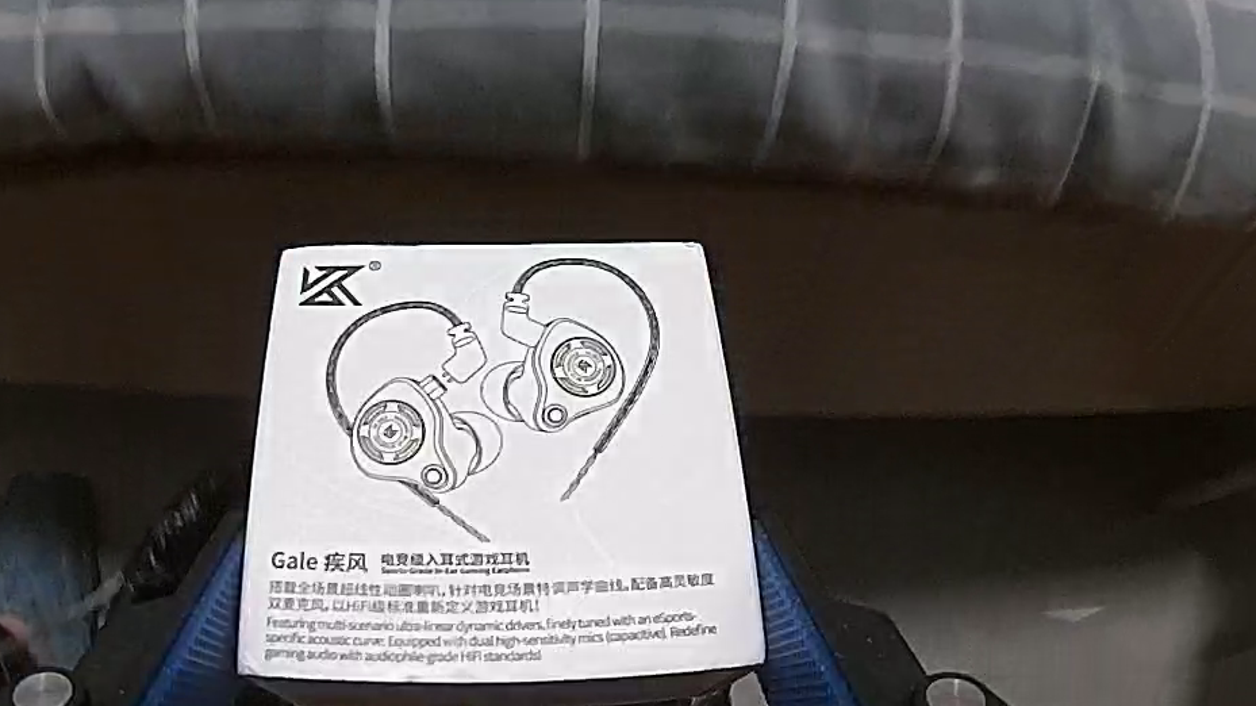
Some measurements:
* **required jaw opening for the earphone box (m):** 0.069
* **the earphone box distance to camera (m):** 0.115
